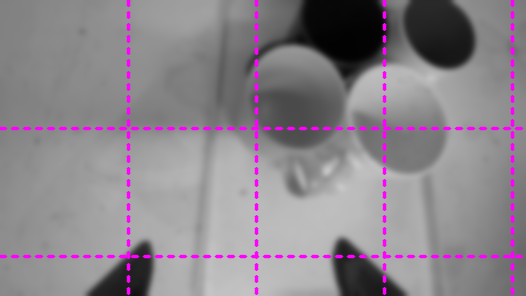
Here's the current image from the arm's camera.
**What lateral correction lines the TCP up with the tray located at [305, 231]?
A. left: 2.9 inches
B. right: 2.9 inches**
B. right: 2.9 inches

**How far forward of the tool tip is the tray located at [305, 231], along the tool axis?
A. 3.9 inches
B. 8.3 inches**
A. 3.9 inches

